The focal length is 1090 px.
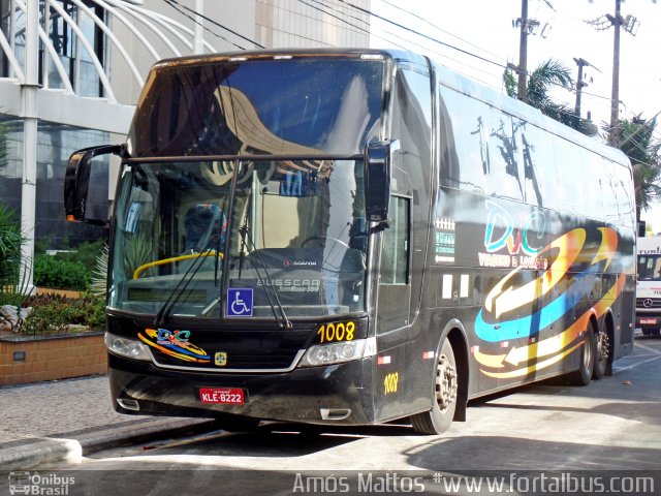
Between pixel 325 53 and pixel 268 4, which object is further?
pixel 268 4

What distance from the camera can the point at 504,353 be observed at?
13.3m

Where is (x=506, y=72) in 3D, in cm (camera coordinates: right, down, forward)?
(613, -610, 3781)

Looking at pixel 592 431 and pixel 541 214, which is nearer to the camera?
pixel 592 431

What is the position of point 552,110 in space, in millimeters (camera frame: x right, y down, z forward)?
(7796, -4852, 38219)

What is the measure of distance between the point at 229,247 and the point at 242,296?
0.44 metres

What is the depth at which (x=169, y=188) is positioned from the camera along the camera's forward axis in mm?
9883

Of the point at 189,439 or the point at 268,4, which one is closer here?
the point at 189,439

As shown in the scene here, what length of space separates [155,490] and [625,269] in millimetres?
13605

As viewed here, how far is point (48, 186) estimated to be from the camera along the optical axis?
32.6m

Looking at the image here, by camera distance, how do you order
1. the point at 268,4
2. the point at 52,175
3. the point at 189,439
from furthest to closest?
the point at 268,4, the point at 52,175, the point at 189,439

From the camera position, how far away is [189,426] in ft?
37.1

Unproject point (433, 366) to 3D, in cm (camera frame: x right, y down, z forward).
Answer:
(103, 119, 1088)

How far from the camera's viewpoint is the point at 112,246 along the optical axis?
393 inches

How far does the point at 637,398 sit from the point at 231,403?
304 inches

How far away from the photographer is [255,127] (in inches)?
384

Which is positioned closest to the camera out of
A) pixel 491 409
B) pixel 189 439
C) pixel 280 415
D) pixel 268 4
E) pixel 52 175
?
pixel 280 415

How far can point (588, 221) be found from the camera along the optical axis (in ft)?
56.6

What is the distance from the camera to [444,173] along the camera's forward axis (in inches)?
446

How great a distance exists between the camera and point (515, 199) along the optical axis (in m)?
13.8

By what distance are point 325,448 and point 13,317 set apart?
6354mm

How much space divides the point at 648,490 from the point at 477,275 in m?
4.30

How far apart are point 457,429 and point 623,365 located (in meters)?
10.8
